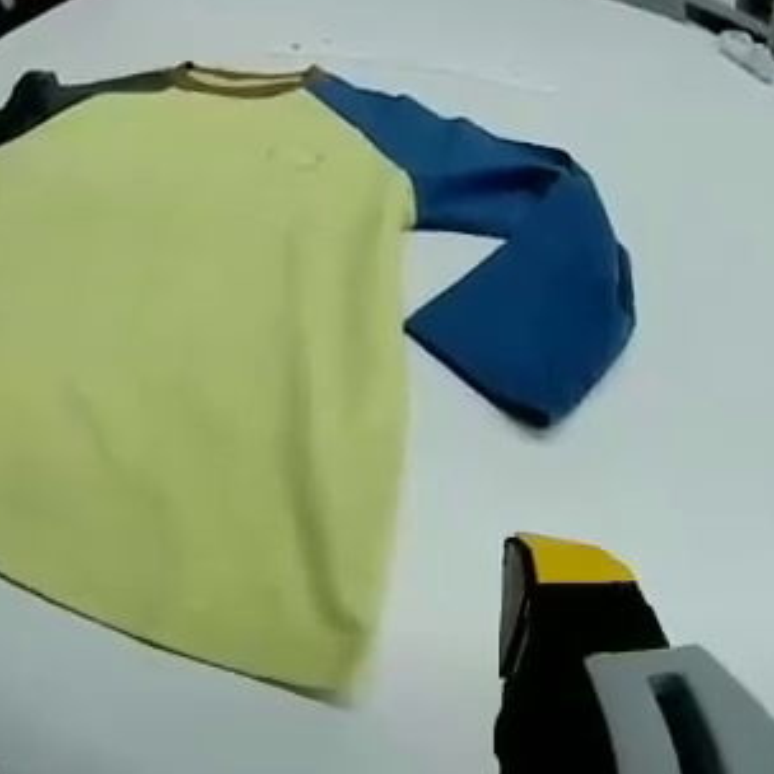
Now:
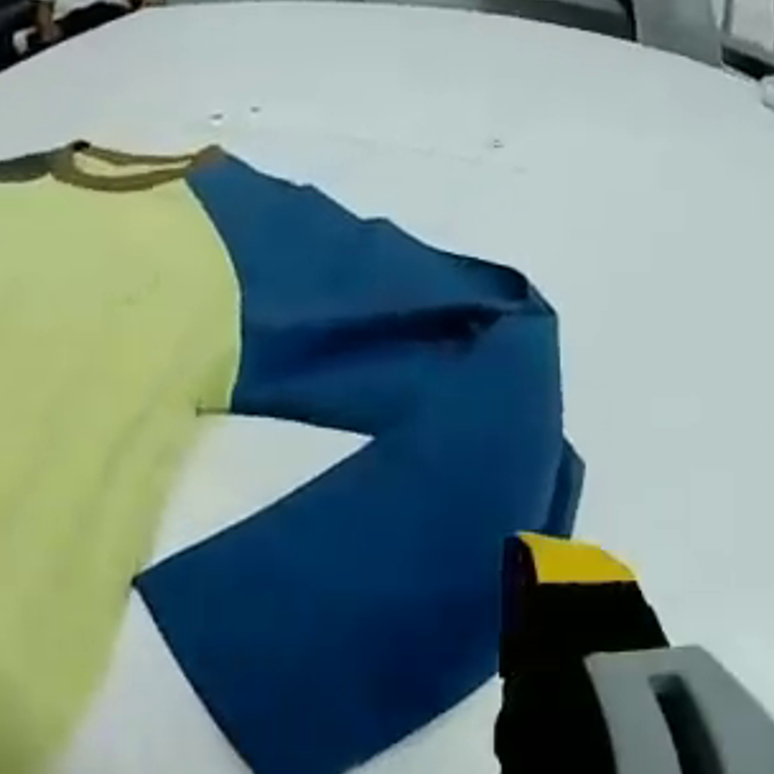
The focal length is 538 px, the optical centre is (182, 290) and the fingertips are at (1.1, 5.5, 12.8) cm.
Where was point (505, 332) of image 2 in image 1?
[565, 183]
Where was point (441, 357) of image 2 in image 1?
[531, 196]
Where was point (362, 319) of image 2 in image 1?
[480, 172]
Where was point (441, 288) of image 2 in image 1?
[518, 157]
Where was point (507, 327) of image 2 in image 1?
[565, 181]
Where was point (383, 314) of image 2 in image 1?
[491, 169]
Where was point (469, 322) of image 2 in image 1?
[541, 177]
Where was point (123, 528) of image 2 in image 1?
[391, 295]
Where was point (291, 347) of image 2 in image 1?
[442, 188]
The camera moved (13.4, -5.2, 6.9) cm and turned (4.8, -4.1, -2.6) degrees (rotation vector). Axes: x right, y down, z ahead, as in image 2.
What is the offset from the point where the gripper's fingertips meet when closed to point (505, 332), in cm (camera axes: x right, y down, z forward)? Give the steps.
Same point in image 1: (565, 183)
Lens distortion: too large to triangulate
Estimated depth ≈ 18.7 cm
Right of the camera ≈ 12.9 cm
Down from the camera ≈ 1.7 cm
From the fingertips = (right, down, depth) − fingertips = (12.9, 1.7, 18.7) − (1.1, 5.5, 12.8) = (11.8, -3.8, 5.9) cm
Is that point where the fingertips would close? no
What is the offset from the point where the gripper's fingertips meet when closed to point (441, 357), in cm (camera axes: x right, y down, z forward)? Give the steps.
Same point in image 1: (531, 196)
Lens distortion: too large to triangulate
Estimated depth ≈ 19.5 cm
Right of the camera ≈ 10.3 cm
Down from the camera ≈ 2.7 cm
From the fingertips = (right, down, depth) − fingertips = (10.3, 2.7, 19.5) − (1.1, 5.5, 12.8) = (9.2, -2.8, 6.7) cm
Is that point where the fingertips would close? no
